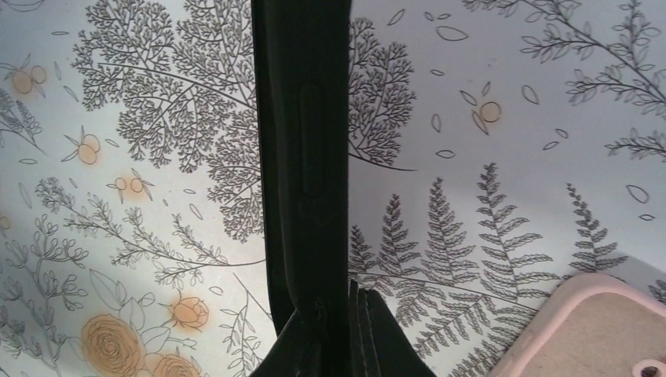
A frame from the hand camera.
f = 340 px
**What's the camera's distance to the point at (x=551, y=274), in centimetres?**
12.9 centimetres

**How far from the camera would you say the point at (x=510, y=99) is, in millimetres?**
122 millimetres

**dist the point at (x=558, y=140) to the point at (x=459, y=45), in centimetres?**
5.0 centimetres

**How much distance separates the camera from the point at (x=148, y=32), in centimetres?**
14.6 centimetres

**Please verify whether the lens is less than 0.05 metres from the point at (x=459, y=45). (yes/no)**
no

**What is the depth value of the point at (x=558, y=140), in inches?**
4.8 inches

